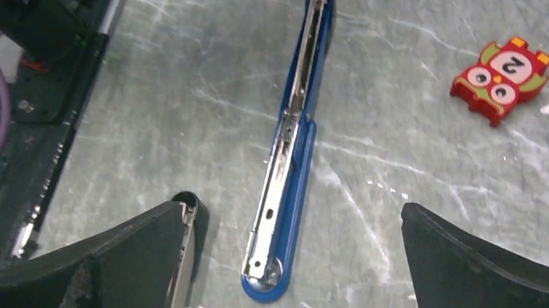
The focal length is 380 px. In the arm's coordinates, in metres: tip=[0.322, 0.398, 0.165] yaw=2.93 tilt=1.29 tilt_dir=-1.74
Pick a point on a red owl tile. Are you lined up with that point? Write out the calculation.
Red owl tile: pixel (501, 79)
Going straight down, the gripper lands at: (330, 270)
Error right in the picture ≈ 0.144 m
Error up in the picture ≈ 0.141 m
Picture right, in the arm's axes = (cos(yaw), sin(yaw)) = (cos(2.93), sin(2.93)) = (-0.978, 0.210)
Picture up, in the arm's axes = (-sin(yaw), cos(yaw)) = (-0.210, -0.978)
Move = error right × picture right + error up × picture up = 0.144 × (-0.978, 0.210) + 0.141 × (-0.210, -0.978) = (-0.170, -0.108) m
Goal = tip + move = (0.322, 0.398) + (-0.170, -0.108) = (0.152, 0.290) m
Distance to move = √((-0.170)² + (-0.108)²) = 0.201 m
Lined up (within 0.02 m)? 0.201 ≥ 0.02, so no
